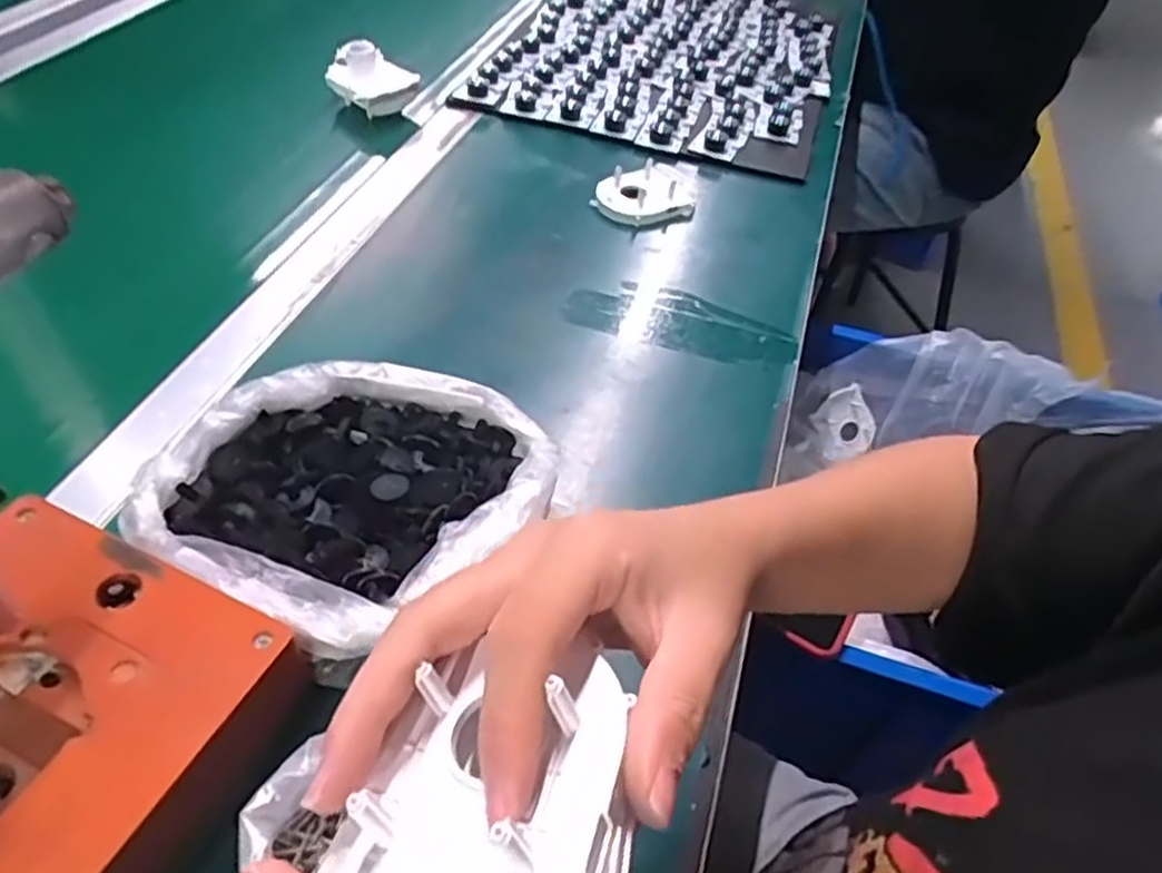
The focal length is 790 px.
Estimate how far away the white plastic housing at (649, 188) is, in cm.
70.2
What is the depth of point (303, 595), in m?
0.382
